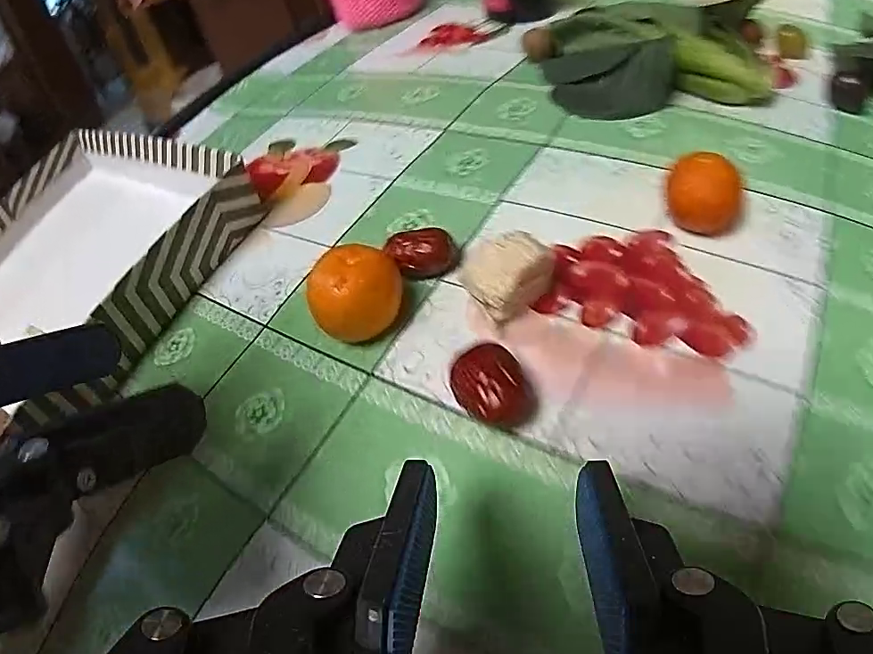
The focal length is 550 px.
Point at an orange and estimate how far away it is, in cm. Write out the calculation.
Pixel: (356, 283)
Opposite edges: (354, 244), (354, 342)
Size in pixels = 342 - 244 = 98 px
Real size ≈ 3.4 cm
Distance from the camera = focal length × real size / size in pixels = 550 × 3.4 / 98 = 19.1 cm
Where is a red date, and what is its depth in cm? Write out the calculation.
Pixel: (490, 384)
Opposite edges: (470, 347), (510, 427)
Size in pixels = √((510 - 470)² + (427 - 347)²) = 89 px
Real size ≈ 2.6 cm
Distance from the camera = focal length × real size / size in pixels = 550 × 2.6 / 89 = 16.1 cm
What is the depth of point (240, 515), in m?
0.157
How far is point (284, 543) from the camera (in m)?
0.150
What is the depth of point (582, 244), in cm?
20.7
